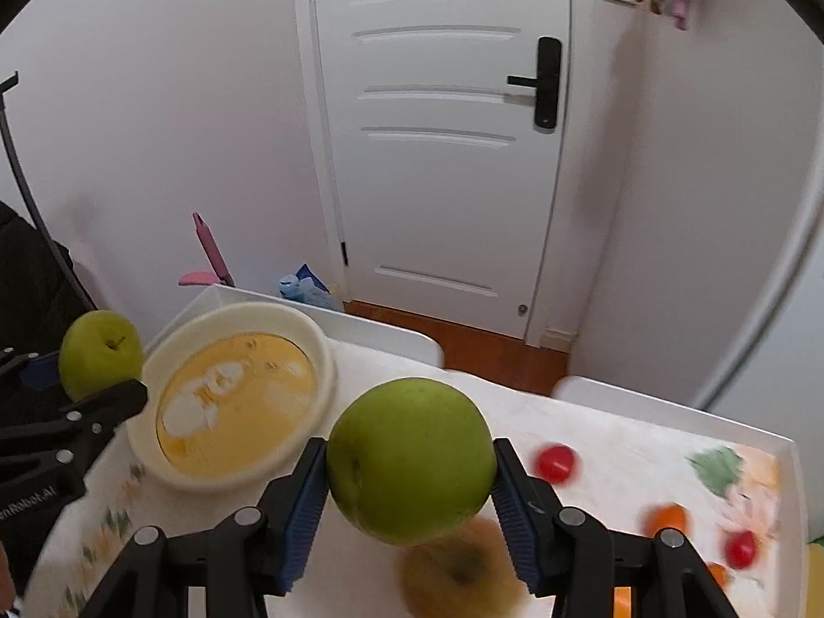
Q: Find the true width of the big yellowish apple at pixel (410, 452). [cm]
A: 5.2 cm
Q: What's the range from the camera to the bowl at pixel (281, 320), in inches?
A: About 12.9 in.
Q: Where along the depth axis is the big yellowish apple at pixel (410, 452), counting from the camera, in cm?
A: The big yellowish apple at pixel (410, 452) sits about 9.3 cm away.
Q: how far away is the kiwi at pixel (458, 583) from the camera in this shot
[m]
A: Approximately 0.145 m.
